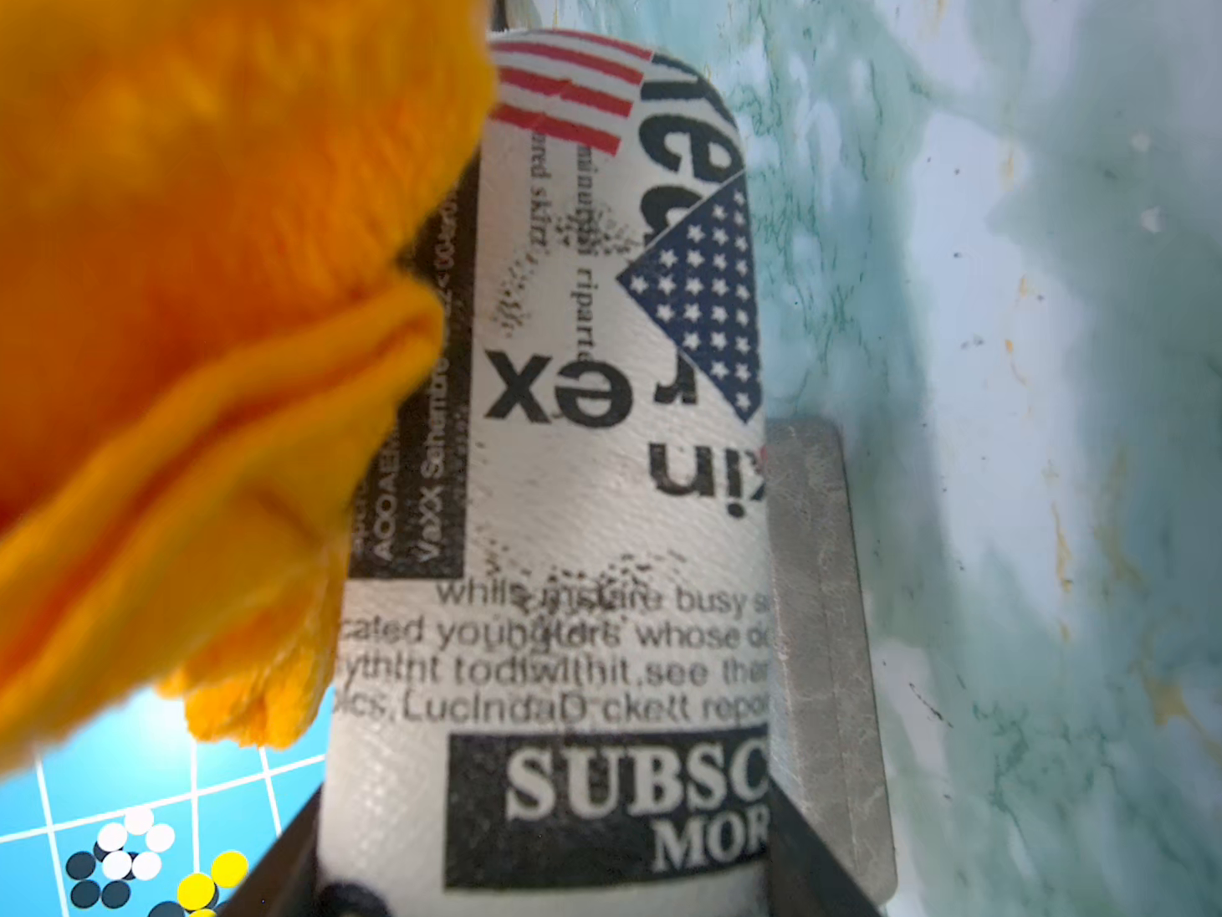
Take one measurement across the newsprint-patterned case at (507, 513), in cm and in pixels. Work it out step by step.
Real size ≈ 5.2 cm
Edge pixels: (360, 510), (766, 519)
Apparent size = √((766 - 360)² + (519 - 510)²) = 406 px
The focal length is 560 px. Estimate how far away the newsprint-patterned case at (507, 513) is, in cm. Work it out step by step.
Distance from the camera = focal length × real size / apparent size = 560 × 5.2 / 406 = 7.2 cm
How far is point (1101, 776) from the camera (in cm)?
12.3
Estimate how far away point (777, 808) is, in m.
0.083
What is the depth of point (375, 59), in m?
0.049
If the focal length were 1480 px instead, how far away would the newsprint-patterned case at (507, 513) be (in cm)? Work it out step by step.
Distance from the camera = focal length × real size / apparent size = 1480 × 5.2 / 406 = 19.0 cm
